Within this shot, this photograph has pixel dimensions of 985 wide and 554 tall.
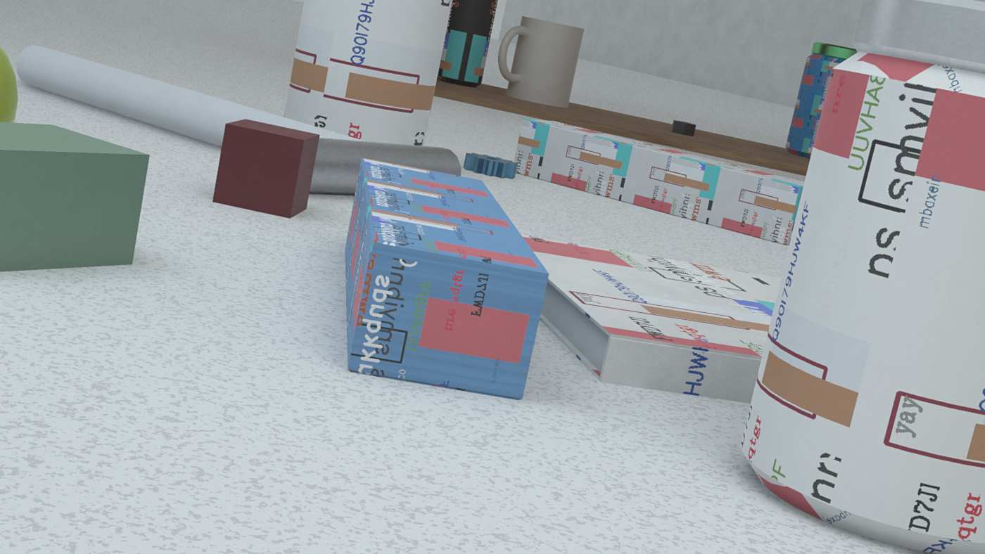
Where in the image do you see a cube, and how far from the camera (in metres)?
(265, 168), 0.595 metres

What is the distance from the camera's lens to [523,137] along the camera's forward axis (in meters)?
0.947

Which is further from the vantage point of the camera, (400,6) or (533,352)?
(400,6)

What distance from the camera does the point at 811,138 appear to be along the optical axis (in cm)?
168.8

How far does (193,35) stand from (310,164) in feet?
3.990

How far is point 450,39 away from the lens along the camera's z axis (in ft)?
5.614

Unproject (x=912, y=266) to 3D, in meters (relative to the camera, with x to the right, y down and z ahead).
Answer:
(0.093, -0.002, 0.316)

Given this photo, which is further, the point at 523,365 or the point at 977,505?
the point at 523,365

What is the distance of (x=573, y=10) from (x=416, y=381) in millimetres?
5336

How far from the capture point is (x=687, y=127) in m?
1.649

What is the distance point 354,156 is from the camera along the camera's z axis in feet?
2.235

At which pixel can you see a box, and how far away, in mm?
(660,179), 899 mm

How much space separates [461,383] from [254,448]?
0.293 feet

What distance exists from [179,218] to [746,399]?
0.767ft

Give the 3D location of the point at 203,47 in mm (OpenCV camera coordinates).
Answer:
(-320, -255, 1585)

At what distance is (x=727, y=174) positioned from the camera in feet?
2.875

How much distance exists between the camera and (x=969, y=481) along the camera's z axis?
0.319 metres

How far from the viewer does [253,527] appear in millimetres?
262

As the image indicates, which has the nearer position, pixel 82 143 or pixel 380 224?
pixel 380 224
